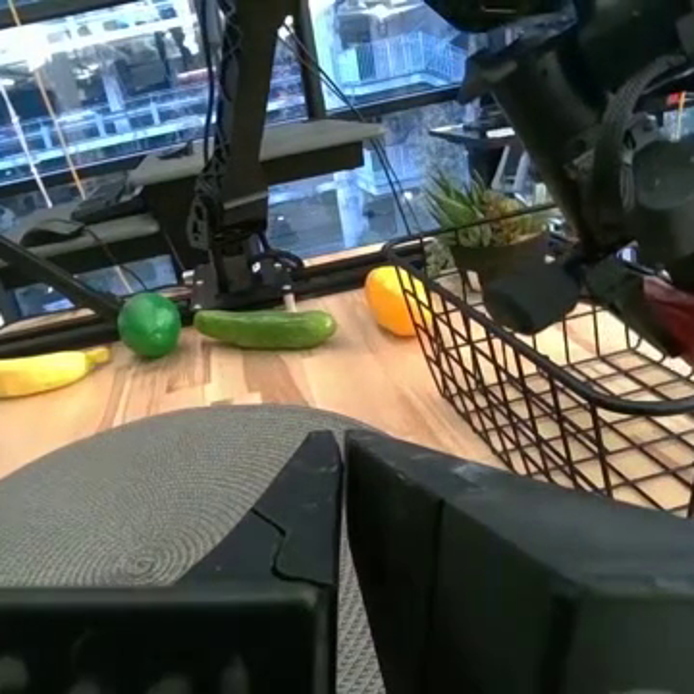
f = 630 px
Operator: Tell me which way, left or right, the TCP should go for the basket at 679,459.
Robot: right
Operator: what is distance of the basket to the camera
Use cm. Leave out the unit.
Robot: 35.9
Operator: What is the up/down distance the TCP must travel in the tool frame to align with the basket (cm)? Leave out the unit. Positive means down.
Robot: +13.2
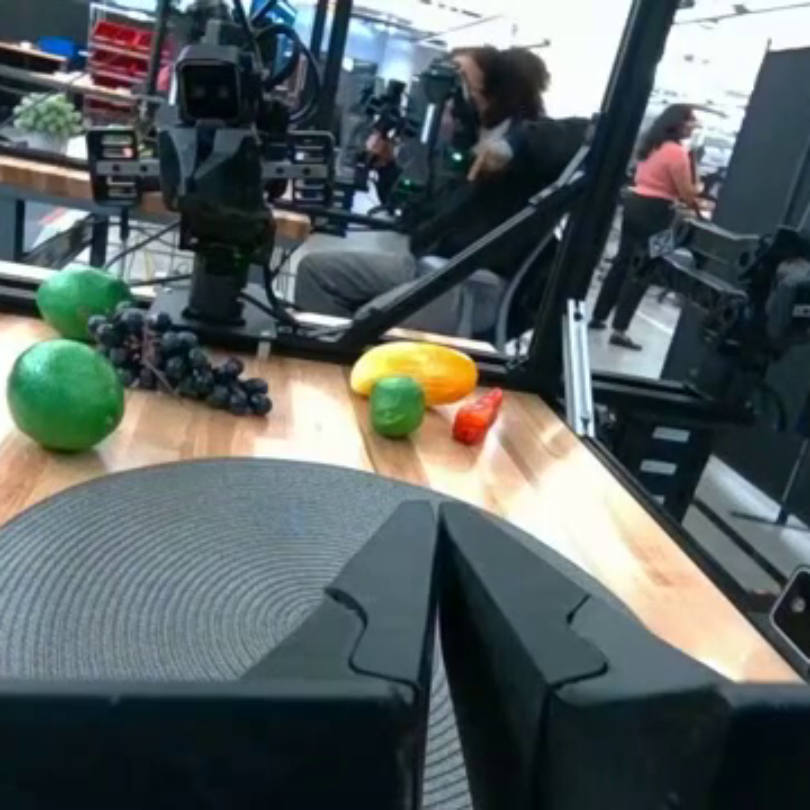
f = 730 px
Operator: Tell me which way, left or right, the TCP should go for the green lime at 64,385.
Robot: left
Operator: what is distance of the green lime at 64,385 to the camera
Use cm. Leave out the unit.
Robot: 46.1
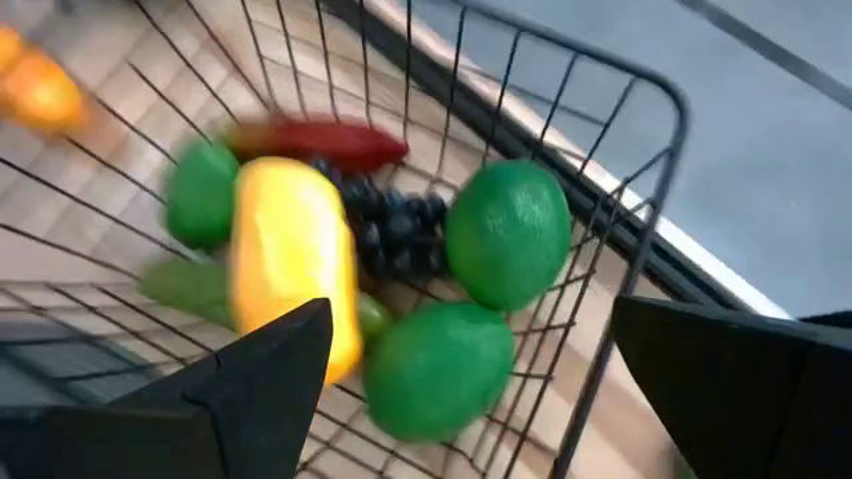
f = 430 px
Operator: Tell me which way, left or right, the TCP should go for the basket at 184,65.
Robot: left
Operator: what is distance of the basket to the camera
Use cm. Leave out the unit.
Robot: 33.8
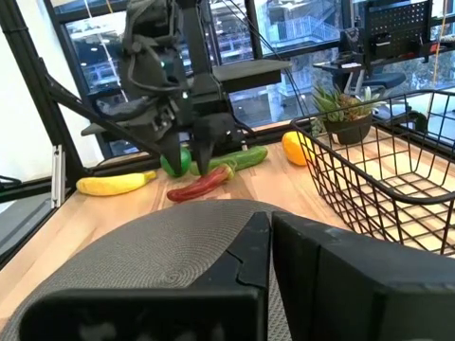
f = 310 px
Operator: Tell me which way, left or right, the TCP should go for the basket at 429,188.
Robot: right
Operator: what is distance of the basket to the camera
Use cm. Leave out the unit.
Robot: 43.9
